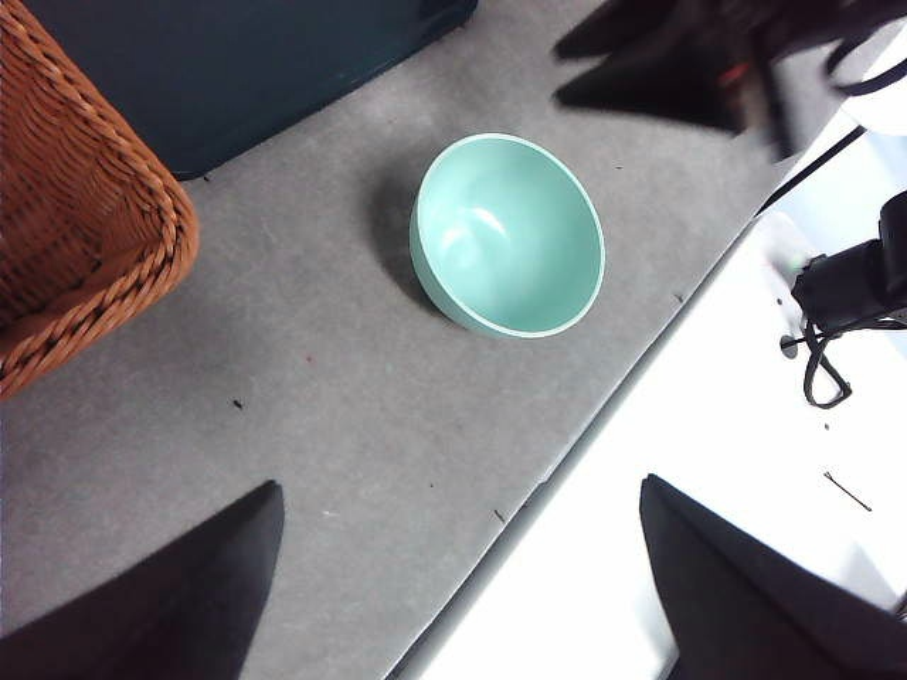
Could you estimate how far the bowl seen at <508, 234> is from the camera?
Answer:
415 millimeters
What forward distance along the gripper's pointing direction separates the fingertips from the basket seen at <70, 214>?
Answer:
198 millimeters
Estimate the sideways and vertical offset of the basket seen at <70, 214> from the gripper's line of sight.
Answer:
184 millimeters left, 21 millimeters up
Lateral offset direction of the bowl seen at <508, 234> relative to the TCP: left or right?
Answer:
Right
